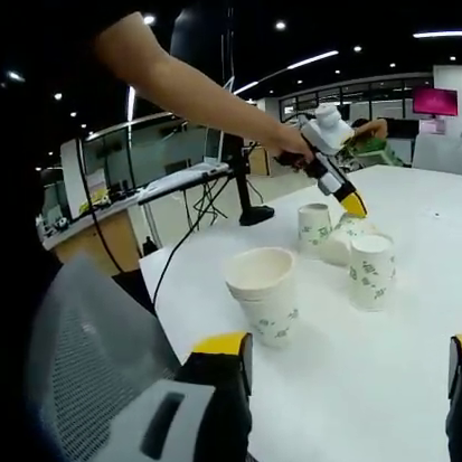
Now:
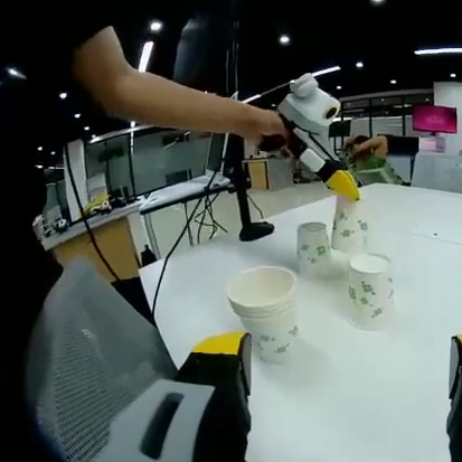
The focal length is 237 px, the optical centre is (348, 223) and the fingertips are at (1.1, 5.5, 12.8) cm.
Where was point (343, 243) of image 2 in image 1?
[345, 223]
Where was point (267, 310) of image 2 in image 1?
[267, 293]
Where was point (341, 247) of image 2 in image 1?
[343, 228]
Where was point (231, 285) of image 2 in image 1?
[228, 268]
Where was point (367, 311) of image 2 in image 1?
[369, 292]
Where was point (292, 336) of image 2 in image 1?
[292, 319]
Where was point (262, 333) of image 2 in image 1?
[261, 317]
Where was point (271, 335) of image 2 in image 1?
[270, 318]
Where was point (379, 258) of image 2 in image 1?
[381, 238]
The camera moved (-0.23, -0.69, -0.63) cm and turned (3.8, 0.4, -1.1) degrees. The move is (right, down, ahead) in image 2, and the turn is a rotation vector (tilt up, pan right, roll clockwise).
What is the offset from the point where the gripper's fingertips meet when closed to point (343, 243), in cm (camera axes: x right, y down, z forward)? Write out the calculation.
Match in image 1: (345, 223)
Lens distortion: small
With the camera's turn undone = (345, 223) rotated by (-3.8, -0.4, 1.1) degrees = (343, 239)
Shift in y = 239 - 243 = -4 px, too small to triangulate
Depth by eye: about 35.4 cm
Right of the camera = (x - centre x) * depth / focal length = (343 - 348) * 35.4 / 237 = -0.7 cm
Down from the camera = (y - centre y) * depth / focal length = (243 - 223) * 35.4 / 237 = 3.0 cm
Offset = (right, down, depth) - fingertips = (-0.7, 3.0, 35.4) - (1.1, 5.5, 12.8) = (-1.8, -2.5, 22.6) cm
Would the fingertips close on that exact spot? no
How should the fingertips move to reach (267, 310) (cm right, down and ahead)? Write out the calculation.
Match in image 1: (267, 293)
Lens distortion: too large to triangulate
Depth by eye: about 19.8 cm
Right of the camera: about -7.4 cm
Down from the camera: about 8.0 cm
Offset = (right, down, depth) - fingertips = (-7.4, 8.0, 19.8) - (1.1, 5.5, 12.8) = (-8.5, 2.5, 7.0) cm
Would the fingertips close on that exact spot? no
